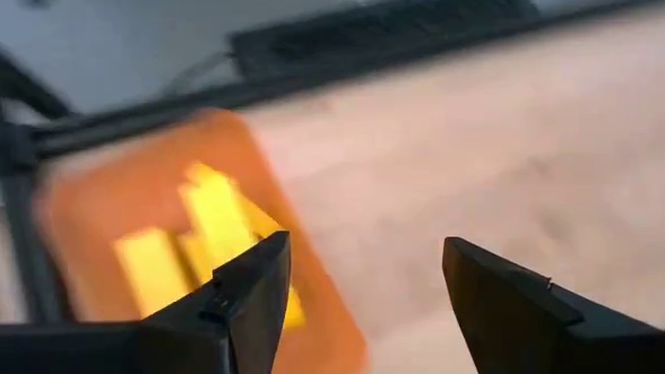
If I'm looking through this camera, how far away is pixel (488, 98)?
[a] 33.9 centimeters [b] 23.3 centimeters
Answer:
a
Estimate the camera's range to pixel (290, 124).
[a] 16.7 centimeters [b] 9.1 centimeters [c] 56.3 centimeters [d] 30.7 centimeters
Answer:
d
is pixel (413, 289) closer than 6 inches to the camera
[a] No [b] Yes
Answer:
a
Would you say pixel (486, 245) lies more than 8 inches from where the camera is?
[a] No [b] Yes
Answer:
b
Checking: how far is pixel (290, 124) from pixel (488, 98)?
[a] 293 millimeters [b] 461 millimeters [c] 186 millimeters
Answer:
c
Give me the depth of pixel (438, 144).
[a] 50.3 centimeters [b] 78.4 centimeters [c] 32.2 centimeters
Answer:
c
